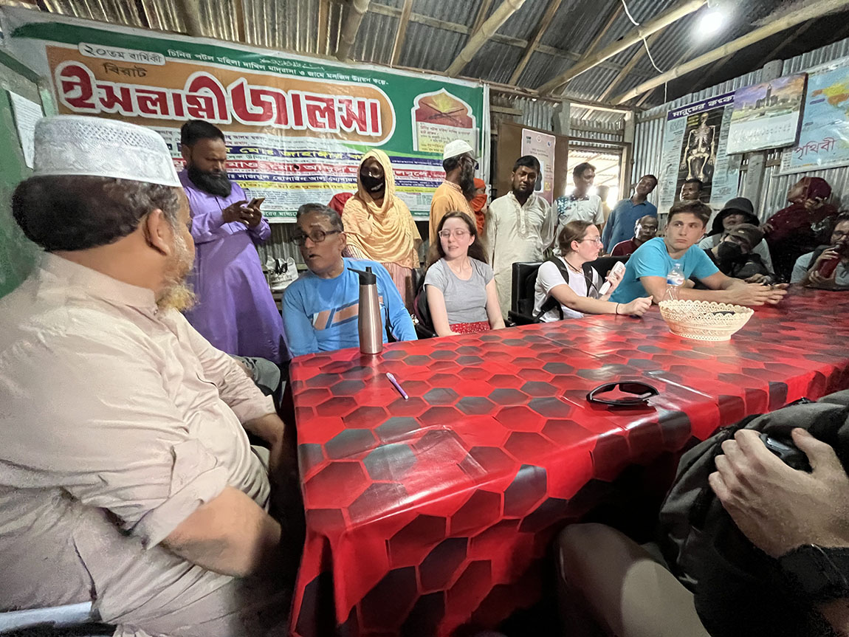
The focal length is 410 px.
Input: Give the 3D distance separating the stainless steel water bottle at x=369, y=314 and the woven wicker basket at x=703, y=319.
a: 71in
b: 145in
c: 34in
d: 17in
Output: c: 34in
Input: camera to the white crochet prayer cap at x=101, y=150 distance pls
a: 47in
b: 26in
Output: b: 26in
Input: Let me check the distance from the white crochet prayer cap at x=101, y=150 to the black sunglasses on table at x=624, y=387.
a: 40in
b: 85in
Output: a: 40in
